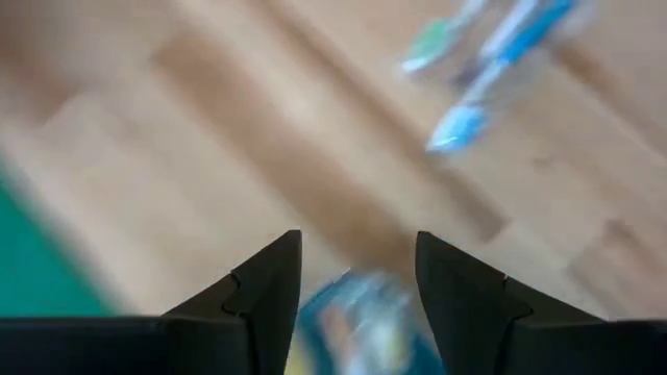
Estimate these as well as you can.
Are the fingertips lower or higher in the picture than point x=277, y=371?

higher

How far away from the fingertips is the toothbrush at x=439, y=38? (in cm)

16

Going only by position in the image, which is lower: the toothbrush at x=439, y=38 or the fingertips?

the fingertips

